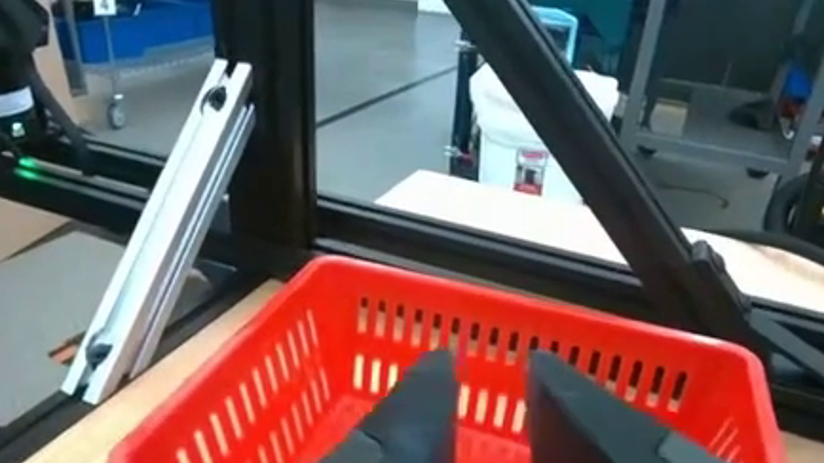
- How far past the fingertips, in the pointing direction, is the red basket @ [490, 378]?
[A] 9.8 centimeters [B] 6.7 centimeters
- A
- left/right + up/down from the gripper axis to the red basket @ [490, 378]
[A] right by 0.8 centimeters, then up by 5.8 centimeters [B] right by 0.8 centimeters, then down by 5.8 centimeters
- B
